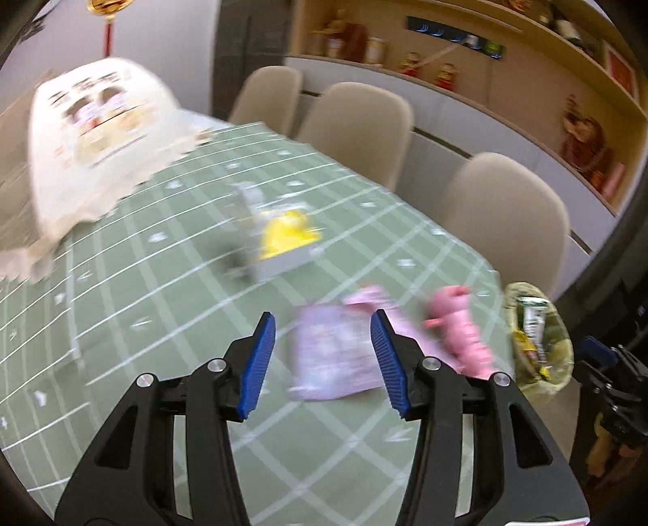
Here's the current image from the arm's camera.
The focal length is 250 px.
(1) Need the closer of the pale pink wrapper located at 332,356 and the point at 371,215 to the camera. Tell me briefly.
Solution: The pale pink wrapper located at 332,356 is nearer the lens.
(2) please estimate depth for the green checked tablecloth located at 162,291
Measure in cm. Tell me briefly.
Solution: I'd say 18.5cm.
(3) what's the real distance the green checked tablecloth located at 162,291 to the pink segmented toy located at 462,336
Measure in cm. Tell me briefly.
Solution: About 26.2cm.
